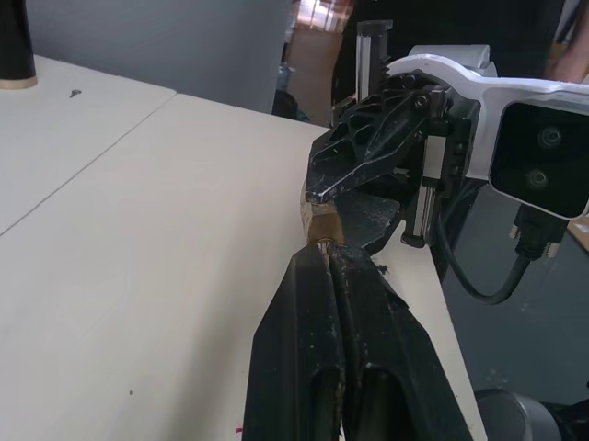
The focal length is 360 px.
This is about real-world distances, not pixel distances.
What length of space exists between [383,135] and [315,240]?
57 mm

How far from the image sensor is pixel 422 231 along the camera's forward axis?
17.8 centimetres

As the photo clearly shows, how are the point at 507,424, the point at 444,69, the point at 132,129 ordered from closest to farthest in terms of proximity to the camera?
the point at 444,69 < the point at 507,424 < the point at 132,129

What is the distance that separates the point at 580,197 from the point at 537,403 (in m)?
0.325

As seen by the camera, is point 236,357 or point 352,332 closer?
point 352,332

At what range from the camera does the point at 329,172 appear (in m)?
0.124

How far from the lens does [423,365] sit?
61 mm

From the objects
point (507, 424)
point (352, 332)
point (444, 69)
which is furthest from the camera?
point (507, 424)

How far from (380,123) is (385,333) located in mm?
99

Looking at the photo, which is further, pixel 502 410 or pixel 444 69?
pixel 502 410

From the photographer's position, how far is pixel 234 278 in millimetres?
300

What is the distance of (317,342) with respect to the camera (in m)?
0.062

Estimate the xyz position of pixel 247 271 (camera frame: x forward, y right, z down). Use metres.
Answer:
(0.310, -0.041, 0.042)

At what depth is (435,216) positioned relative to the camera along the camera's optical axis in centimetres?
17.4

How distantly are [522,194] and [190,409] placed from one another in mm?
208

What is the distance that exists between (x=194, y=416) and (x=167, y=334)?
5.9 centimetres

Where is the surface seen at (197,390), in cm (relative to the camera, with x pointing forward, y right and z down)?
(22.2, -6.0, 10.4)

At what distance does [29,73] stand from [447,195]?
2.088 feet

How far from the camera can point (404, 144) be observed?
0.143m

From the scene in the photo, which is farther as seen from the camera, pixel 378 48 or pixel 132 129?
pixel 132 129

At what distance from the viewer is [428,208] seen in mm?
166

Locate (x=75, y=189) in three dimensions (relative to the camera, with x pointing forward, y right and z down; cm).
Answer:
(35.1, -21.5, -3.2)

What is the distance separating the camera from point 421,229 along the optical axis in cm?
17.8
